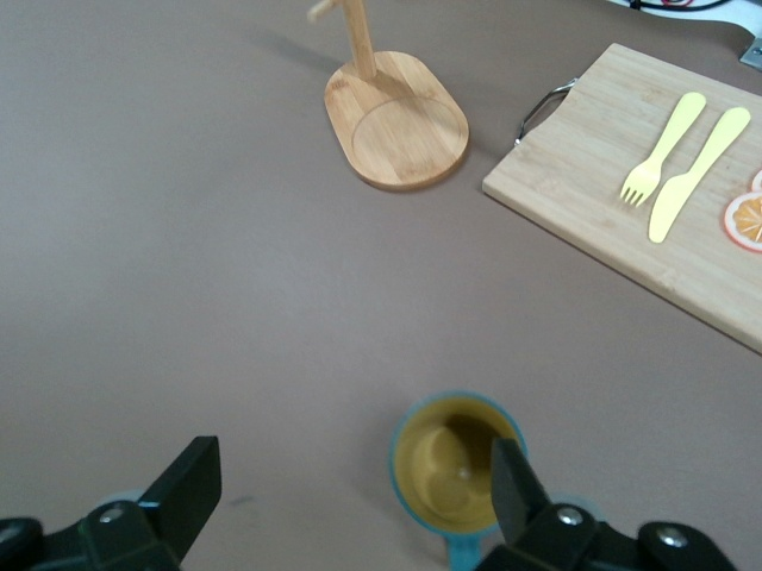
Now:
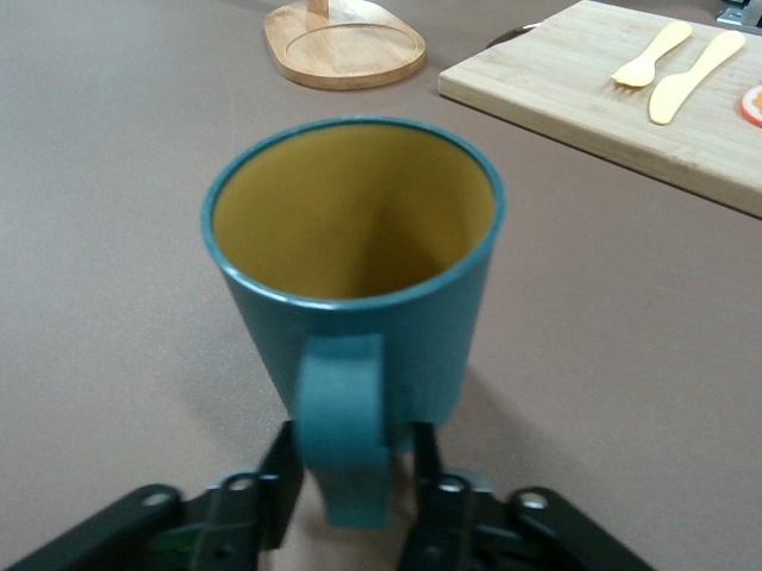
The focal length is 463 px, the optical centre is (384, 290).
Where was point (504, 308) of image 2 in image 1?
[532, 419]
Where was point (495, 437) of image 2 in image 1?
hidden
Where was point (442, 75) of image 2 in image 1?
[485, 181]
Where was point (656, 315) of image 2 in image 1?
[627, 422]
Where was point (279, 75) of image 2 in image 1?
[349, 170]
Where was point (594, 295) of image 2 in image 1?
[590, 407]
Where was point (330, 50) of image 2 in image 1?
[388, 141]
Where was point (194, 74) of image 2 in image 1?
[282, 175]
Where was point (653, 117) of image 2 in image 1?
[650, 235]
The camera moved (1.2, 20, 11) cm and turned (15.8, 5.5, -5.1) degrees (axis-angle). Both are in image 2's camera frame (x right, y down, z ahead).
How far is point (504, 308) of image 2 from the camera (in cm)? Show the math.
Match in image 1: (532, 419)
Lens distortion: small
With the camera's turn undone = (532, 419) rotated by (-15.8, -5.5, 5.1) degrees = (481, 579)
Disparity in y = 579 - 308 = 271 px
Pixels from centre = 579 - 290 = 289 px
Depth = (focal length · move down - pixels from centre · move ahead) / disparity = (463 · 20 - 289 · 11) / 271 = (9260 - 3179) / 271 = 6081 / 271 = 22.4 cm
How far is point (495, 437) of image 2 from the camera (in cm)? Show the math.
Match in image 1: hidden, so can't triangulate
Depth ≈ 17.9 cm
